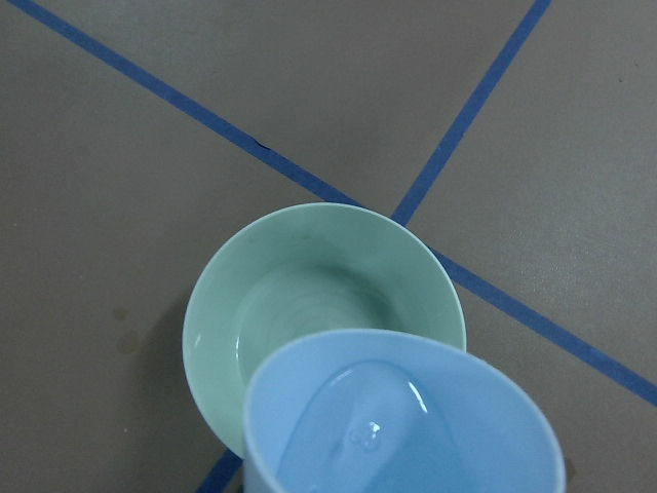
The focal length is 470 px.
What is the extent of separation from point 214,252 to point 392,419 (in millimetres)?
145

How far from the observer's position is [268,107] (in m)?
0.30

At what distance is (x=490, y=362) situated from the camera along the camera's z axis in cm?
24.4

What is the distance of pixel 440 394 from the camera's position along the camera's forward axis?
6.11 inches

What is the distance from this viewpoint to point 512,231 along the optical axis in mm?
272

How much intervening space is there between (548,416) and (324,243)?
141 mm

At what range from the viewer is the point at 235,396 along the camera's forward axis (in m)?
0.22

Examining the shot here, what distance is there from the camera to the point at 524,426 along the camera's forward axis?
149 millimetres

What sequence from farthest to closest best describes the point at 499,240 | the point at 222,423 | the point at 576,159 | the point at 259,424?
the point at 576,159 > the point at 499,240 > the point at 222,423 > the point at 259,424

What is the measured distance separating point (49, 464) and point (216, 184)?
0.534 feet

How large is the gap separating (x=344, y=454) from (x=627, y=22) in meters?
0.36

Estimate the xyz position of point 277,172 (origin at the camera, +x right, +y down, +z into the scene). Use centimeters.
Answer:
(-3.0, -4.3, 28.2)

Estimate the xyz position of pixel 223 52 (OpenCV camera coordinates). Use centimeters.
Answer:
(-7.0, -12.7, 31.4)

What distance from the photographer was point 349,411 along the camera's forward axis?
0.15 metres

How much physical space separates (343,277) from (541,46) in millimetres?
221

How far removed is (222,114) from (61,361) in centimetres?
16.6

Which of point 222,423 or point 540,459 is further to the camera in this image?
point 222,423

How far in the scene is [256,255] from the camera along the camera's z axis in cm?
22.8

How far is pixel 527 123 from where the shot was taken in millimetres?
301

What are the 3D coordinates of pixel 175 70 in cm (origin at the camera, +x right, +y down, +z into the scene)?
(-10.0, -11.3, 30.7)

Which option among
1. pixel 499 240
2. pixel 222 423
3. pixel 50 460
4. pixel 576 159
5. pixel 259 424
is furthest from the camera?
pixel 576 159

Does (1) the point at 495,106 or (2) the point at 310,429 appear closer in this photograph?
(2) the point at 310,429

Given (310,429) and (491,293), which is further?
(491,293)
